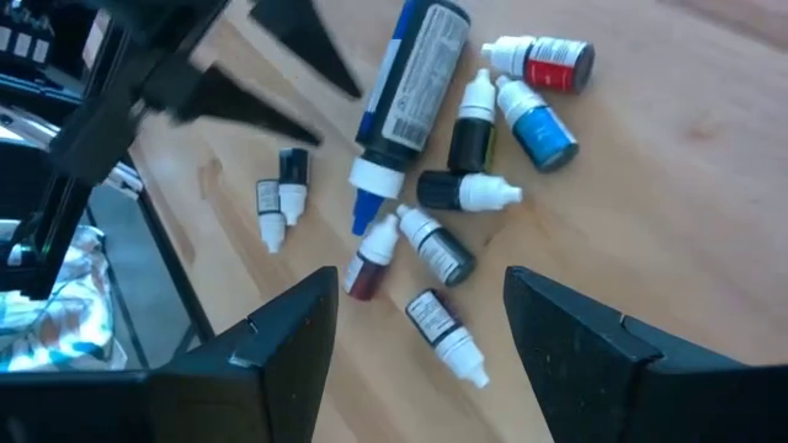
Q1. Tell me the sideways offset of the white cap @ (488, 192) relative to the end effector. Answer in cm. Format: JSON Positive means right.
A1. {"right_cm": 3.1}

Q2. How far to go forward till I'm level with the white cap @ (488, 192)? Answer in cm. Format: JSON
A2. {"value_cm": 7.3}

